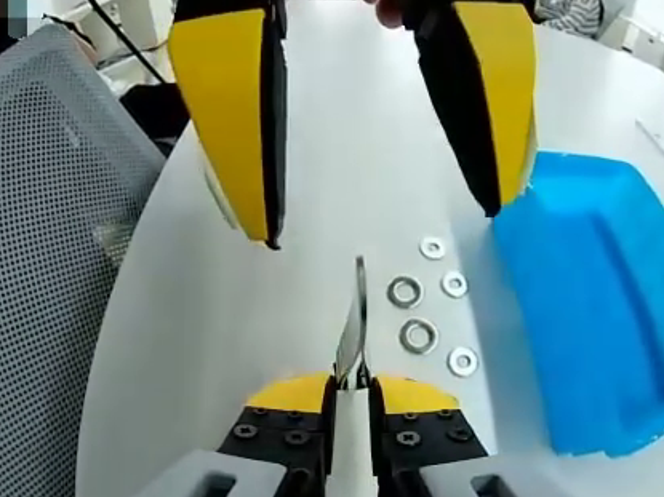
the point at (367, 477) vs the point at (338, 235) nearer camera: the point at (367, 477)
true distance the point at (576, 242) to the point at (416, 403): 7 in
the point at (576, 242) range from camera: 7 in
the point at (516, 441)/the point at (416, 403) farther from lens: the point at (516, 441)
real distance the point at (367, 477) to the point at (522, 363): 4 in
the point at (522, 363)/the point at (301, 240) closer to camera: the point at (522, 363)
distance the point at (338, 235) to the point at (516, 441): 6 in
